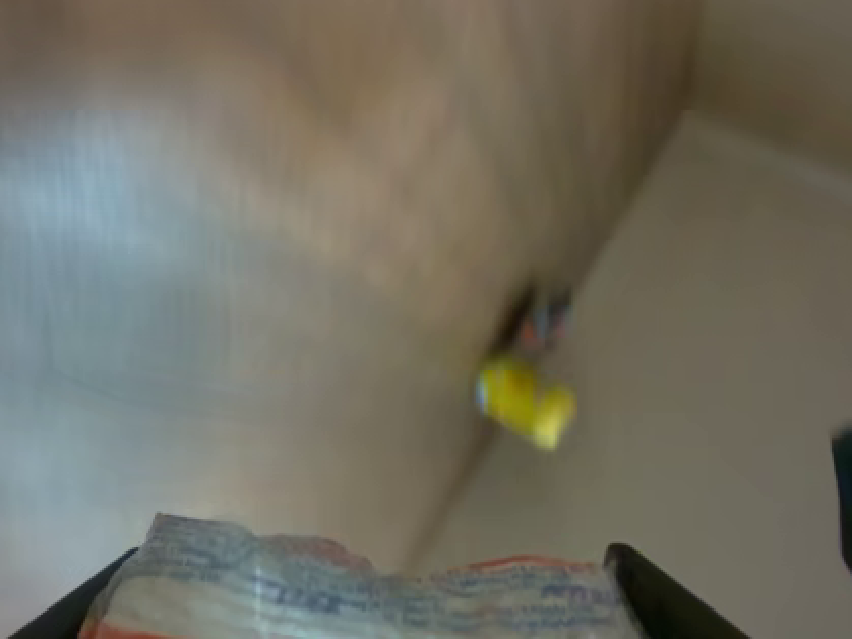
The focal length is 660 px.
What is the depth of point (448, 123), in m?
0.335
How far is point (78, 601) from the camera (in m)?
0.075
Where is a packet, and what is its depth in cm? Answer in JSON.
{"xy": [373, 629], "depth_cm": 7.0}
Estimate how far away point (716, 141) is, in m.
0.818
